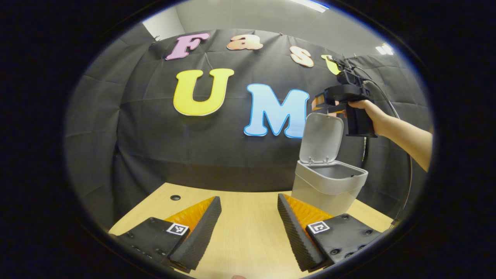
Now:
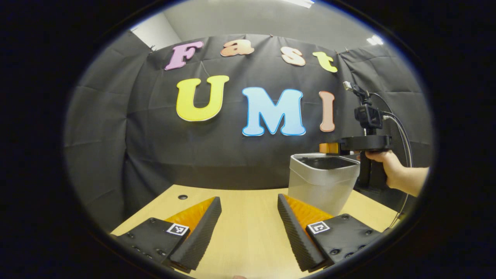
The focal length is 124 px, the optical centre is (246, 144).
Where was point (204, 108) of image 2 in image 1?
[203, 102]
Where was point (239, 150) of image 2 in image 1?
[239, 150]
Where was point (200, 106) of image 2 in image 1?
[199, 100]
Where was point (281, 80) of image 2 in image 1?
[288, 80]
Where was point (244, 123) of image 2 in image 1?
[247, 122]
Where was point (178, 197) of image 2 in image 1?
[170, 197]
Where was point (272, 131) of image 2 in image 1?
[276, 133]
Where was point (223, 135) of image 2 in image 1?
[223, 133]
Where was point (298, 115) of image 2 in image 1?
[304, 117]
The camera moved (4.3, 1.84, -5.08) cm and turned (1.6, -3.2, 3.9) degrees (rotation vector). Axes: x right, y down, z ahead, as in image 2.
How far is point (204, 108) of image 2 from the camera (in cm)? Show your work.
In image 1: (203, 102)
Lens distortion: too large to triangulate
Estimated depth ~ 68.1 cm
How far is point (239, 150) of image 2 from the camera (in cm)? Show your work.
In image 1: (239, 150)
Lens distortion: small
Without the rotation = (239, 150) rotated by (-1.6, 3.2, -3.9) degrees = (246, 154)
Shift in x = 246 - 239 = 7 px, too small to triangulate
Estimated depth ~ 73.5 cm
